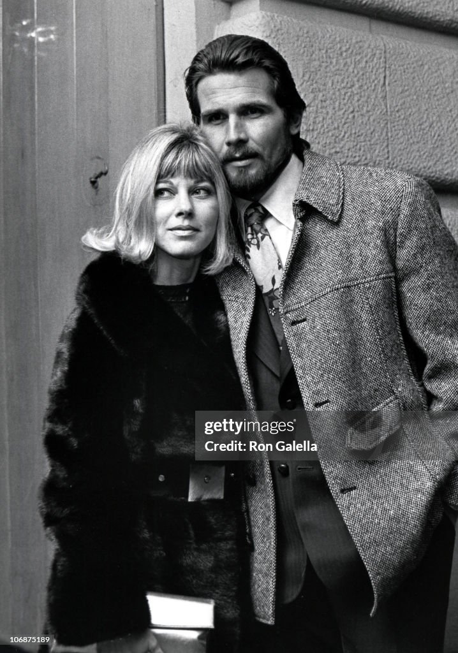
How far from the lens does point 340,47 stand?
3.34 metres

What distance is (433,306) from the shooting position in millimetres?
2375

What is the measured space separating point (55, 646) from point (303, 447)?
803 millimetres

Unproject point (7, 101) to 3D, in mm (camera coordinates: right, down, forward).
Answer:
(-825, -839, 3418)

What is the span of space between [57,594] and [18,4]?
220cm

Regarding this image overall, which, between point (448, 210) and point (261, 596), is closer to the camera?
point (261, 596)

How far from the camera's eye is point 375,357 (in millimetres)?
2344

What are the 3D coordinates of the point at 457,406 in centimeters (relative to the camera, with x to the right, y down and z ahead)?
(59, 21, 236)

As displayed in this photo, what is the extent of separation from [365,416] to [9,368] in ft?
5.09

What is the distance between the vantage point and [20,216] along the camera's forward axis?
3430 mm

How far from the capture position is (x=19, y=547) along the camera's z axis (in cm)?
338

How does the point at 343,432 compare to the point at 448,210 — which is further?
the point at 448,210

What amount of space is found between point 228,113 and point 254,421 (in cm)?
85

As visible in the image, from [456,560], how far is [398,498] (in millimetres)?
1052

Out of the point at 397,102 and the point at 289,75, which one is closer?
the point at 289,75

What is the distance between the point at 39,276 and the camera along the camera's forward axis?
3.45 meters

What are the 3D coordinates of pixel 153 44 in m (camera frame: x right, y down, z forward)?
(-0.27, -1.00, 3.27)

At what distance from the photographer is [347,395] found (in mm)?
2318

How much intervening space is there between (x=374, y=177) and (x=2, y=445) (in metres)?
1.71

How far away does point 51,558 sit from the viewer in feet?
7.70

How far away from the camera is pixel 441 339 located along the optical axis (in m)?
2.37
